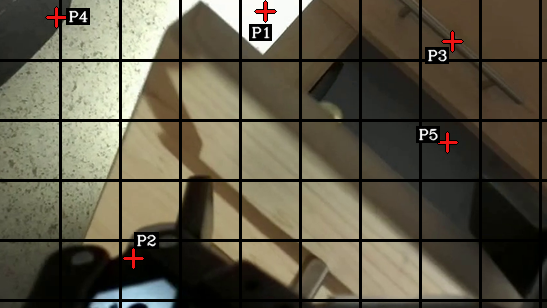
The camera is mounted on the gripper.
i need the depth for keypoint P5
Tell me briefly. Close to 541 mm.
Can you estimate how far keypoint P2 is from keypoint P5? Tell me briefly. About 485 mm apart.
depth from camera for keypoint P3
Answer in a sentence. It's 525 mm away.
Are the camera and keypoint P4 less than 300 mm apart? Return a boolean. False
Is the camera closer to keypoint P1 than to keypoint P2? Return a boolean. False
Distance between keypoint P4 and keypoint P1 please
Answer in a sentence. I get 354 mm.
